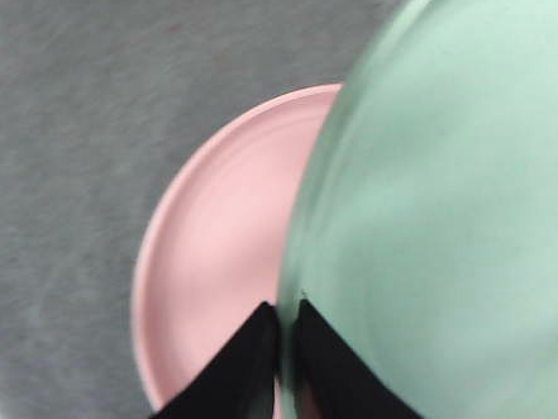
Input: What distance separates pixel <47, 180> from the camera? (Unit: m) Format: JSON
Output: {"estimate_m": 0.255}
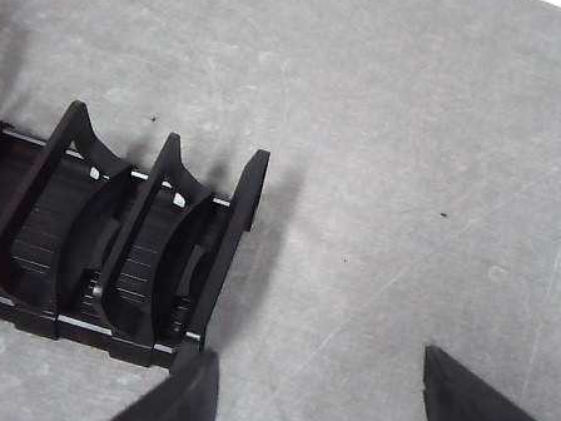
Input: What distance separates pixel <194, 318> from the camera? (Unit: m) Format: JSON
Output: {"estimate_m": 0.268}
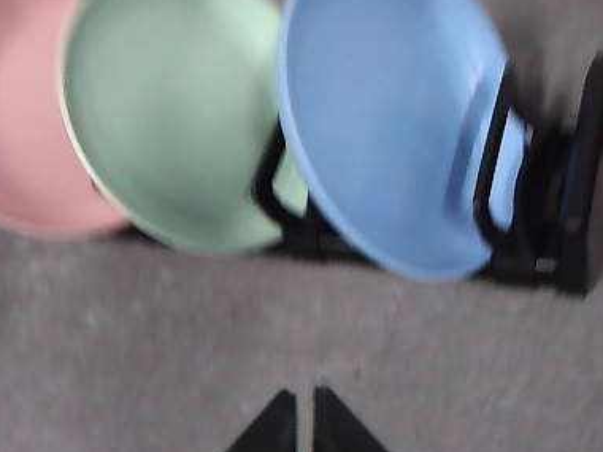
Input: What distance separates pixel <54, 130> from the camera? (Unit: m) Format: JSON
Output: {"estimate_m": 0.535}
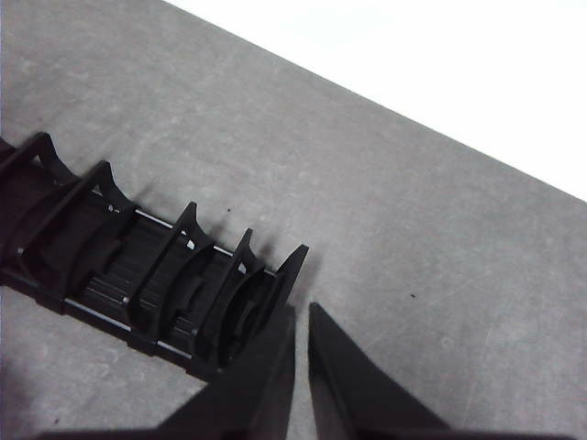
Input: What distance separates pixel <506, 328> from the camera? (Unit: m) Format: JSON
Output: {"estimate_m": 0.465}
